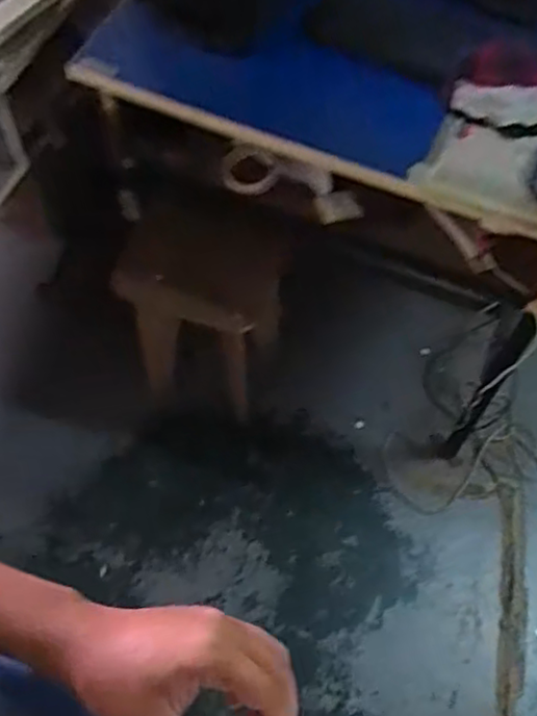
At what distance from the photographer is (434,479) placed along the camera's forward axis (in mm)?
1722

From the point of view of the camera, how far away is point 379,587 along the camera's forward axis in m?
1.555

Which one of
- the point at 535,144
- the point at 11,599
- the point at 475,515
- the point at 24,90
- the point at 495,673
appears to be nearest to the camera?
the point at 11,599

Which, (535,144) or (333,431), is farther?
(333,431)

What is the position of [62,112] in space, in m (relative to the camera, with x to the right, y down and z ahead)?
(-0.366, -0.429, 1.306)

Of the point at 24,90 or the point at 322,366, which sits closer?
the point at 24,90

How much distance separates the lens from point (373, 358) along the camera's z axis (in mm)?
1920

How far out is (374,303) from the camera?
6.176 ft

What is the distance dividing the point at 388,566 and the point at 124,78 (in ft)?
3.747

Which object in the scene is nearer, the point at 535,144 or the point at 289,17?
the point at 535,144

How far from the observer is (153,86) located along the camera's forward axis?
1.270 m

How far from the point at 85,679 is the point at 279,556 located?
1241 mm

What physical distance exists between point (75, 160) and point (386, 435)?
967 millimetres

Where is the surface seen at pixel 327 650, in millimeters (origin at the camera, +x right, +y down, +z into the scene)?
(130, 649, 1470)

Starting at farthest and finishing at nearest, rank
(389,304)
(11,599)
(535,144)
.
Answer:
(389,304) > (535,144) > (11,599)

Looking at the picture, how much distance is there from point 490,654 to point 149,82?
1330 millimetres

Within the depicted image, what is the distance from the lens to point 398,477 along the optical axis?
5.645ft

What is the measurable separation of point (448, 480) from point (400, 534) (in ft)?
0.649

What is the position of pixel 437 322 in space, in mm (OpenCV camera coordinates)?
(451, -88, 1878)

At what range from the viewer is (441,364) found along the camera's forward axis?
1.984 m

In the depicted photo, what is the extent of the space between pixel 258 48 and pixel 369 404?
90.7 centimetres

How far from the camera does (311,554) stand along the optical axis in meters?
1.586

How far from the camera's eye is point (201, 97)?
129.8cm
